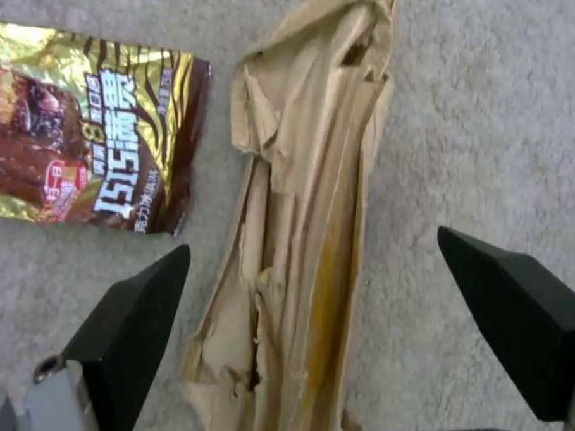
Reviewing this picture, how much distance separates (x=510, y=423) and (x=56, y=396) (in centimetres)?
20.5

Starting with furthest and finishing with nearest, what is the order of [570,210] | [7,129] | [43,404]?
[570,210]
[7,129]
[43,404]

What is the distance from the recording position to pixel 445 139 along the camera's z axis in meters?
0.180

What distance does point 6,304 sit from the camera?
152 mm

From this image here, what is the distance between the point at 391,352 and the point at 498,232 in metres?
0.082

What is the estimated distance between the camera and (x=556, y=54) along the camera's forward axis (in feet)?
0.629

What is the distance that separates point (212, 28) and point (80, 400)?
0.500ft

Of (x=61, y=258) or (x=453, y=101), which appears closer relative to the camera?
(x=61, y=258)

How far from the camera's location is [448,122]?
181mm

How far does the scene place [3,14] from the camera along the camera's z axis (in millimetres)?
166

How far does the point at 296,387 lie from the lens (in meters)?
0.125

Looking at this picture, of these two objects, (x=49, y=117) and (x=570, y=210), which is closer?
(x=49, y=117)

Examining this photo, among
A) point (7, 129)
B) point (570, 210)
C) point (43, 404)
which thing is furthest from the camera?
point (570, 210)

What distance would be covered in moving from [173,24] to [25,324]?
137 millimetres

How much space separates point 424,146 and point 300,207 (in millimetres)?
94

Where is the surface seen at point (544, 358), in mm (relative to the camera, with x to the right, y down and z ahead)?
(65, 27, 77)

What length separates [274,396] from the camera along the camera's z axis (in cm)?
13.5

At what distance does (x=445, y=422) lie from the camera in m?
0.164

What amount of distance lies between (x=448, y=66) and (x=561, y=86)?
7.4cm

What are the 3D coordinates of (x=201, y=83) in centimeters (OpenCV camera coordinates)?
(-4.6, -5.3, 16.7)

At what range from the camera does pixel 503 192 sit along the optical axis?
179 millimetres

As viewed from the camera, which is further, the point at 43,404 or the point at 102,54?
the point at 102,54

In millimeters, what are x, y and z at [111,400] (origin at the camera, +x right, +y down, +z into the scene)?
(-43, 34, 76)
